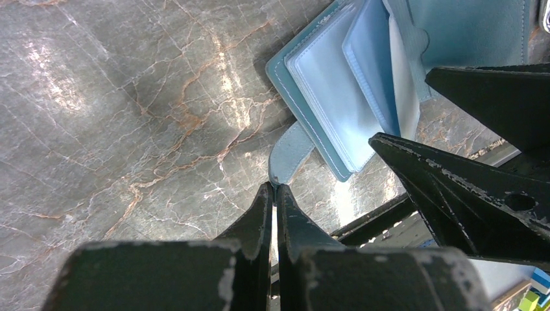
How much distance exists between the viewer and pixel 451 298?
3.0 centimetres

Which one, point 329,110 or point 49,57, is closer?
point 49,57

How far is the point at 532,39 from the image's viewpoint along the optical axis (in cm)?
26.2

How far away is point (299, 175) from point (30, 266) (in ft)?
0.518

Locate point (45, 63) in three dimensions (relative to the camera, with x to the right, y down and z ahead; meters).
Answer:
(-0.096, -0.039, 0.114)

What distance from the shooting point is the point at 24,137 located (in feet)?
0.396

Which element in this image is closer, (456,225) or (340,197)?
(456,225)

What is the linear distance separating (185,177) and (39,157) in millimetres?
66

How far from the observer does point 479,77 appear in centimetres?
16.4

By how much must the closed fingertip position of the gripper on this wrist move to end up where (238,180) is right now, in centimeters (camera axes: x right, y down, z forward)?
(-2.4, -0.3, 2.9)

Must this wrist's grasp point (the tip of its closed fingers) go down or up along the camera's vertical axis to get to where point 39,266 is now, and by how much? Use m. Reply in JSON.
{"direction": "down", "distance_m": 0.039}

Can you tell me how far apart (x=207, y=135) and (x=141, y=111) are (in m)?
0.035

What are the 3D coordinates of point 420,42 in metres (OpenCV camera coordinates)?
(0.090, -0.073, 0.179)

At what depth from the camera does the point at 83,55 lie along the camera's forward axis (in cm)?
11.9

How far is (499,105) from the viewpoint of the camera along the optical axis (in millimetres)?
167

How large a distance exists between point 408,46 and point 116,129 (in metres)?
0.178

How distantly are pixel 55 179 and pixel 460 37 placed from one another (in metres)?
0.236

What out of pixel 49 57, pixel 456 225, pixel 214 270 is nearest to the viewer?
pixel 214 270

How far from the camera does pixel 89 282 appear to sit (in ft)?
0.101

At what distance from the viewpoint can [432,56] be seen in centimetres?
18.3

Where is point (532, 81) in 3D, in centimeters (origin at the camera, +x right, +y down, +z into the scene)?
(13.3, -4.0, 14.6)

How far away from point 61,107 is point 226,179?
0.293ft

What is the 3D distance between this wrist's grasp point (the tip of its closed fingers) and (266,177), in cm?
3.9

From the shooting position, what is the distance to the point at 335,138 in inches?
7.00

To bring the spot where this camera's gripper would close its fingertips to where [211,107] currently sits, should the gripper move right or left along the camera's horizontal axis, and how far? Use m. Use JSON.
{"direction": "left", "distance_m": 0.035}

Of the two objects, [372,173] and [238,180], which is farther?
[372,173]

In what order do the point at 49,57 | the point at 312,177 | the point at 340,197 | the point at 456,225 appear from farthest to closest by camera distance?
the point at 340,197, the point at 312,177, the point at 456,225, the point at 49,57
